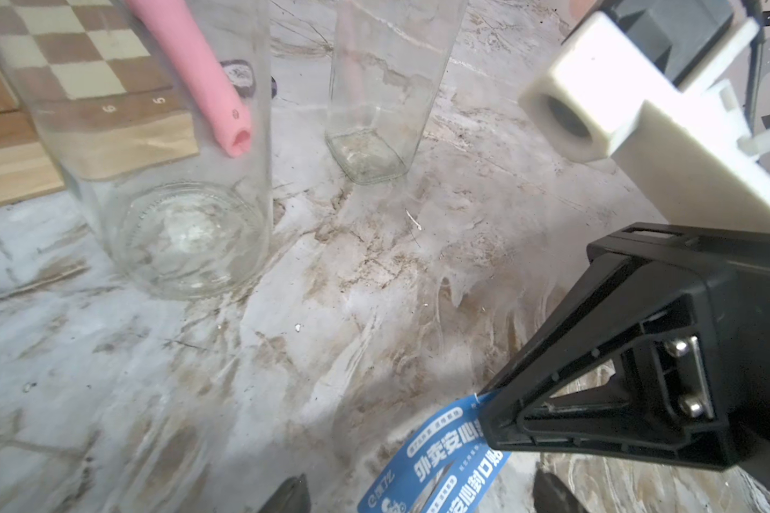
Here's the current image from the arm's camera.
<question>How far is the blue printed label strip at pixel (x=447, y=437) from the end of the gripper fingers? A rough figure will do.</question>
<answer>4 centimeters</answer>
